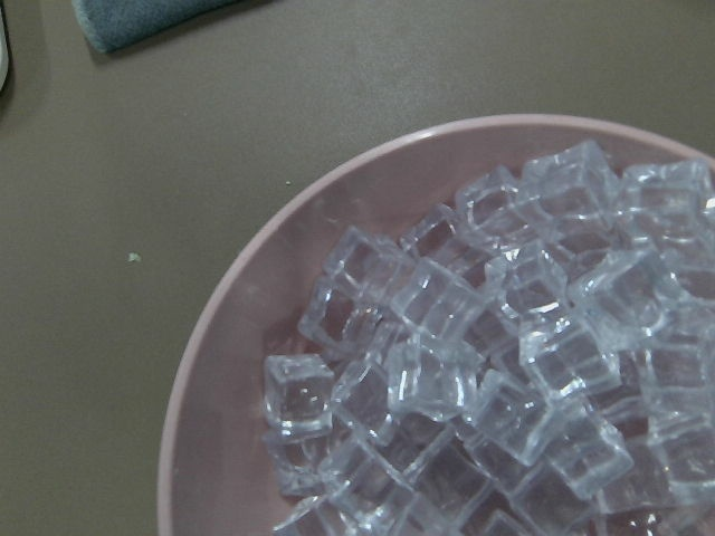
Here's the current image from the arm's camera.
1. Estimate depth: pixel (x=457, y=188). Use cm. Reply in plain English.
Along the camera's viewing axis, pixel (x=457, y=188) is 17.9 cm out.
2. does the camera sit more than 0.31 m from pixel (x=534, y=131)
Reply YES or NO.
NO.
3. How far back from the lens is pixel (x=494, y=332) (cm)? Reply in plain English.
The camera sees pixel (x=494, y=332) at a depth of 17.8 cm.
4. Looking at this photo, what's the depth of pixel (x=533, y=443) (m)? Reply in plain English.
In this image, the depth of pixel (x=533, y=443) is roughly 0.171 m.
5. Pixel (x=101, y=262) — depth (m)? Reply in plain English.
In camera coordinates, pixel (x=101, y=262) has a depth of 0.256 m.
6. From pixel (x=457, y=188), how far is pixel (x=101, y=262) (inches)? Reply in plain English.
Pixel (x=457, y=188) and pixel (x=101, y=262) sit about 7.1 in from each other.
